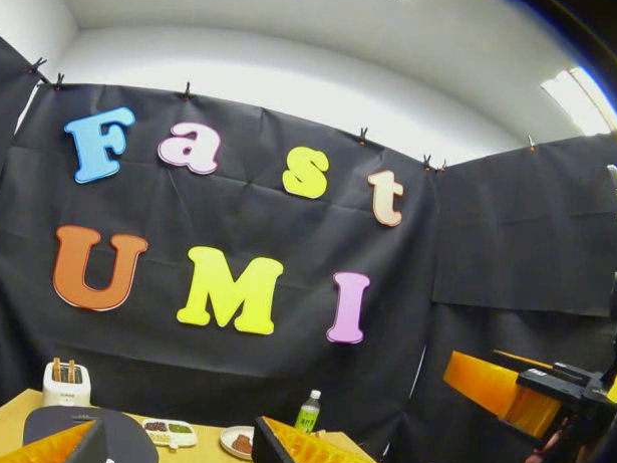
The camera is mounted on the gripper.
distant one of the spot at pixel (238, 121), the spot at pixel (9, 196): the spot at pixel (238, 121)
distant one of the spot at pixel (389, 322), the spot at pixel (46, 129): the spot at pixel (389, 322)
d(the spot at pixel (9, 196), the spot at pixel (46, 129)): 32.2cm
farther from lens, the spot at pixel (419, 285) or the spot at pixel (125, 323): the spot at pixel (419, 285)
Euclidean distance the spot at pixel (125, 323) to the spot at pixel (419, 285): 111.2cm
